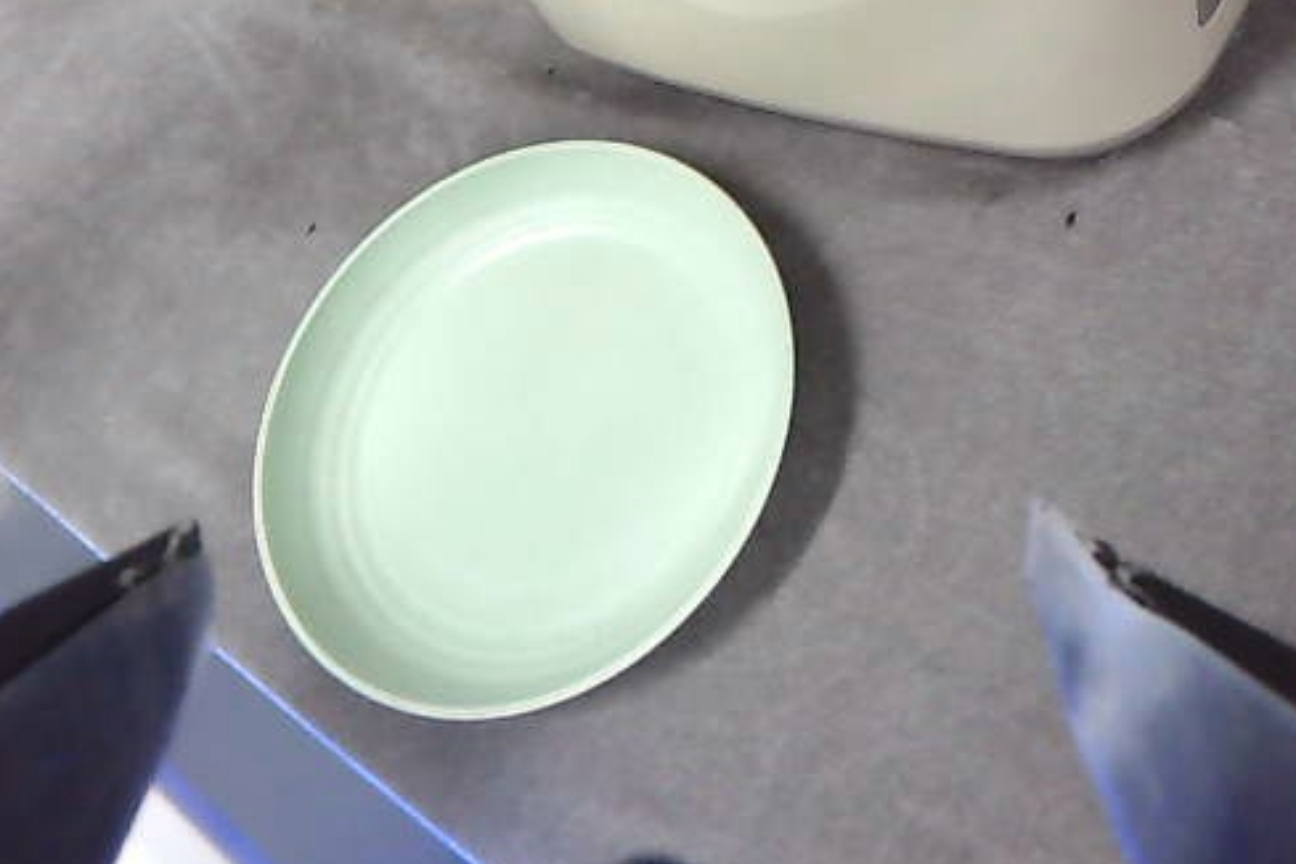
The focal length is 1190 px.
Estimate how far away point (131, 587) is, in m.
0.110
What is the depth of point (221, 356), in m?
0.484
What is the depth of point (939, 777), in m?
0.312
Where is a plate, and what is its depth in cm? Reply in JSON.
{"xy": [526, 422], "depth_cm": 40.3}
